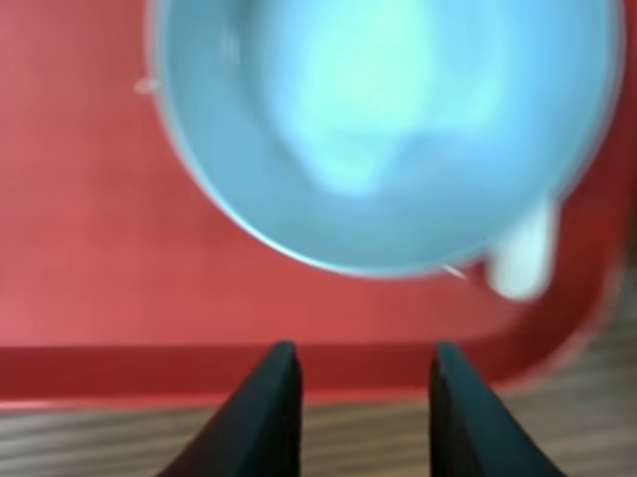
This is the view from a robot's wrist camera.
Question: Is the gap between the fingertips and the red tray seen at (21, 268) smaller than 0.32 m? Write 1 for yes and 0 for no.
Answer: 1

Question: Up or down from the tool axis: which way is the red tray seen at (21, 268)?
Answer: down

